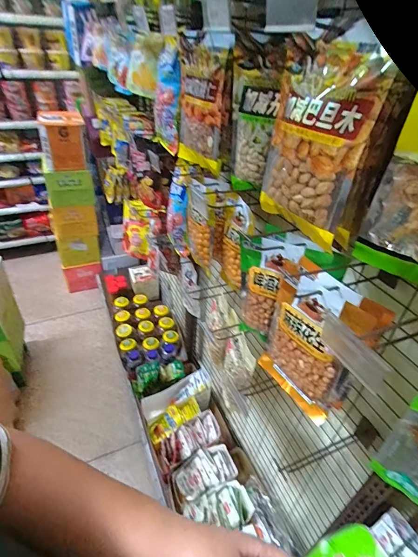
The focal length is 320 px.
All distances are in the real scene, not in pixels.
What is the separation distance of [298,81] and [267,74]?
149 mm

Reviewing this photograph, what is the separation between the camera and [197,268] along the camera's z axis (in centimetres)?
96.8

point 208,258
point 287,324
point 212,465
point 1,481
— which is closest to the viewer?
point 1,481

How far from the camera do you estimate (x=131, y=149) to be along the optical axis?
1.244 meters

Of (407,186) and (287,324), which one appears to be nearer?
(407,186)

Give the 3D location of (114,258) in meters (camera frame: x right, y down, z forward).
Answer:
(-0.597, -0.128, 2.007)

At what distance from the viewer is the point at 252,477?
1021 mm

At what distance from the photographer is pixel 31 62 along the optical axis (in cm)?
186.9

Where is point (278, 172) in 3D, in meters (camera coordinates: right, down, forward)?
(0.101, -0.153, 0.460)

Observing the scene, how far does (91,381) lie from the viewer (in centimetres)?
159.2

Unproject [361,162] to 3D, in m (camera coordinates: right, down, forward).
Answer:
(0.178, -0.134, 0.370)

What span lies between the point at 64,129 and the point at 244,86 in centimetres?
129.2

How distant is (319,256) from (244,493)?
849 millimetres

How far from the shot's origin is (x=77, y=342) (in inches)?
68.21

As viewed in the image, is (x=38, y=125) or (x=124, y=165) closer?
(x=124, y=165)

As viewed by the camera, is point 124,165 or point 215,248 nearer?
point 215,248

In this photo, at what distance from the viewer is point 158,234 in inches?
49.64

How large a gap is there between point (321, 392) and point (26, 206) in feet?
6.823

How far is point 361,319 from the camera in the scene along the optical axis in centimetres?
42.3

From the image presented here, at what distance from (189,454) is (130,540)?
892 millimetres

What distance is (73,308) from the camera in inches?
76.84

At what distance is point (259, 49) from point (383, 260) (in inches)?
15.72

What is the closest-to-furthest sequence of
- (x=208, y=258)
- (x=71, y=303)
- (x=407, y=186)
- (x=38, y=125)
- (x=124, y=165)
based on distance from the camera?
(x=407, y=186), (x=208, y=258), (x=124, y=165), (x=38, y=125), (x=71, y=303)
